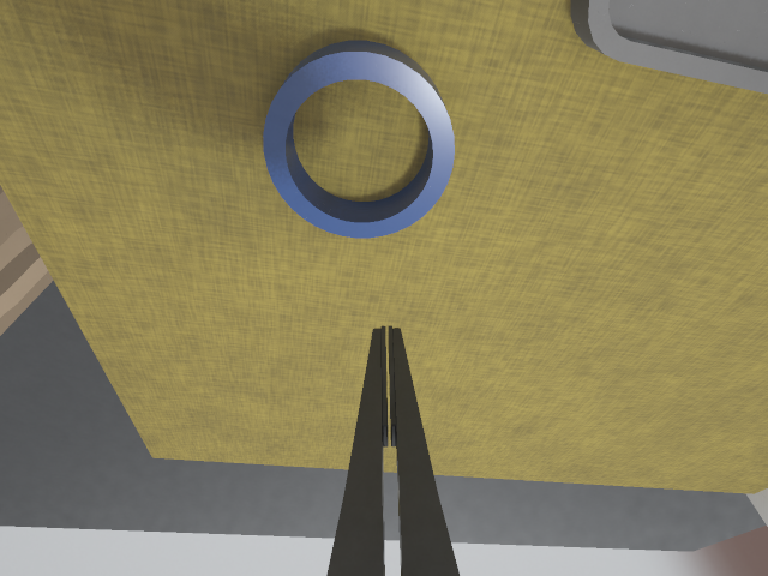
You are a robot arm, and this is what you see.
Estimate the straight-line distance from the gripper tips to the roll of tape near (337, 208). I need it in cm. 12.3 centimetres
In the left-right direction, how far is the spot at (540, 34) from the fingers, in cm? 7.5 centimetres right
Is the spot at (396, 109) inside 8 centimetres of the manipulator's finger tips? No
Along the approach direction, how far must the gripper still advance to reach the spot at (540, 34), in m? 0.133 metres
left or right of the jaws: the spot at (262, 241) Left
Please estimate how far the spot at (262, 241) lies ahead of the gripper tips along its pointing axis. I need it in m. 0.128 metres
